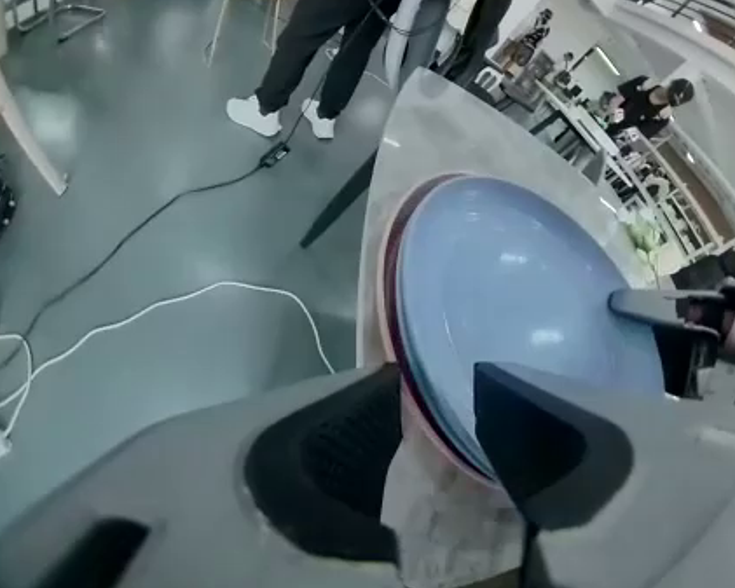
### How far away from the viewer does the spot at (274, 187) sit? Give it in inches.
39.3 in.

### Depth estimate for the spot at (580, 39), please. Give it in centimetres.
247.9 cm.

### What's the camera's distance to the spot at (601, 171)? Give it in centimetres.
69.6 cm.

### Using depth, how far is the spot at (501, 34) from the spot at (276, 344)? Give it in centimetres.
390.7 cm.

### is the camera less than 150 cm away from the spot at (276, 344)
Yes.

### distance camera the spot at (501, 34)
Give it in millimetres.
1935 mm.

